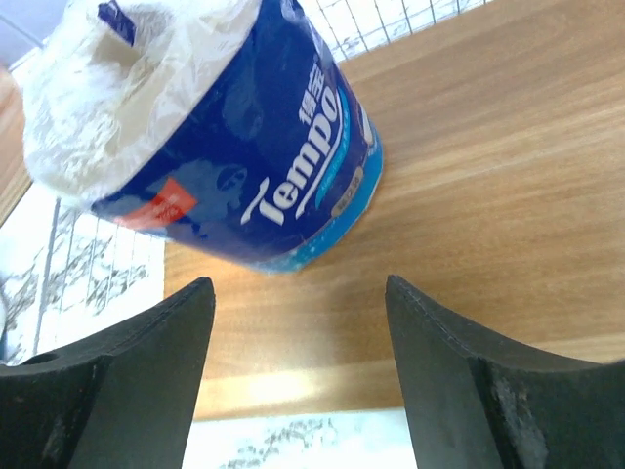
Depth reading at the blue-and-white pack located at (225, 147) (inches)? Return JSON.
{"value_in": 4.3}
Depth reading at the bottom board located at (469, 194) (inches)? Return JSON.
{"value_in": 6.9}
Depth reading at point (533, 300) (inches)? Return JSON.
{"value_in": 6.0}
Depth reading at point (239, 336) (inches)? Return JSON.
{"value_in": 8.0}
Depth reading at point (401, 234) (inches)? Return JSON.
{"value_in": 7.2}
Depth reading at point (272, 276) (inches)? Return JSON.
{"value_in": 8.1}
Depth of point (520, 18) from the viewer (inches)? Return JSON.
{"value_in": 7.4}
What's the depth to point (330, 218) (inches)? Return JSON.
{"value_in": 6.7}
